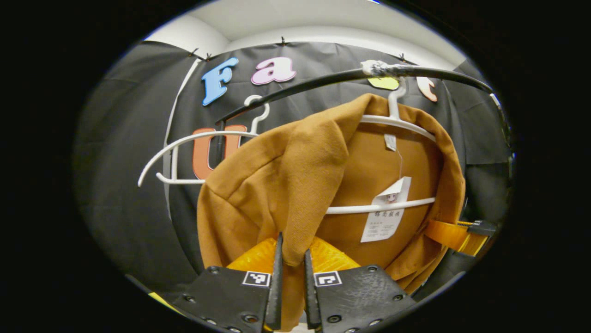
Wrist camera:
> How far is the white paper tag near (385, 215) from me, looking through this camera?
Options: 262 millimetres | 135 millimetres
135 millimetres
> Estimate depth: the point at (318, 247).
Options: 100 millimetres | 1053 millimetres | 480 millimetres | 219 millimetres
100 millimetres
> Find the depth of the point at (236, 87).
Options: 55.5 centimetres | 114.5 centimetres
55.5 centimetres
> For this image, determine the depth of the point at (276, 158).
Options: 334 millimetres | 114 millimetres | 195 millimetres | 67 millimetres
114 millimetres
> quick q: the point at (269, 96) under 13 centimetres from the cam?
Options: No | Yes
No
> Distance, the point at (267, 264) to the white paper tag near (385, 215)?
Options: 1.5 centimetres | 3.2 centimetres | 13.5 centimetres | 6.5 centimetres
13.5 centimetres
